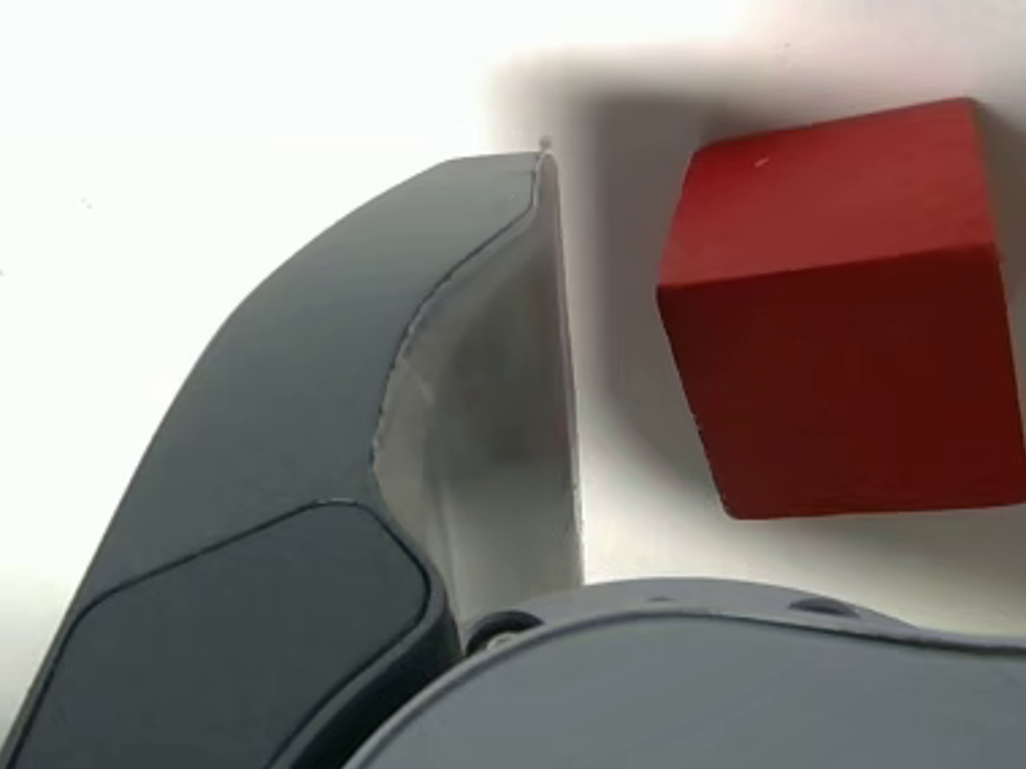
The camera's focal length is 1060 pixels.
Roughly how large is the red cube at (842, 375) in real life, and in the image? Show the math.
Actual size ≈ 5.3 cm
Endpoints: (805, 128), (863, 511)
Size in the image = √((863 − 805)² + (511 − 128)²) = 387 px
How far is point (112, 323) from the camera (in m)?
0.219
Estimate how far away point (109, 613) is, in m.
0.070
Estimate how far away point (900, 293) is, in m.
0.120
